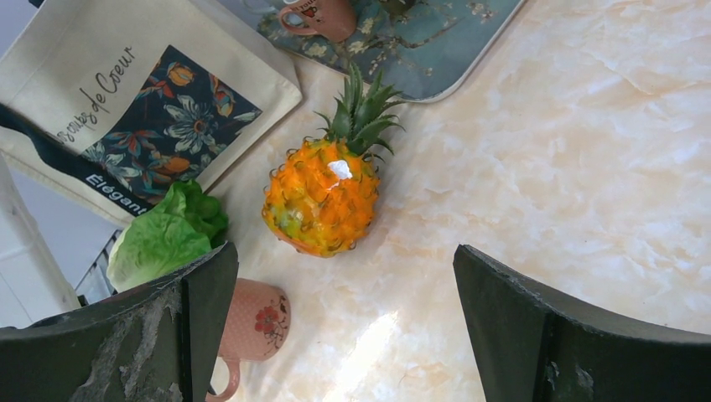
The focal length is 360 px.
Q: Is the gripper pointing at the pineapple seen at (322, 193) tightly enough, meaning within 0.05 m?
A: No.
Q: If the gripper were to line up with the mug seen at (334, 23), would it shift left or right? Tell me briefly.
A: From what I can see, left.
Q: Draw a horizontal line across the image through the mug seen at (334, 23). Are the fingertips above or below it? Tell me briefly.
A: The fingertips appear below the mug seen at (334, 23) in the image.
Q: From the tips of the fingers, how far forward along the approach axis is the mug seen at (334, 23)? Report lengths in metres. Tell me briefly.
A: Still 0.400 m.
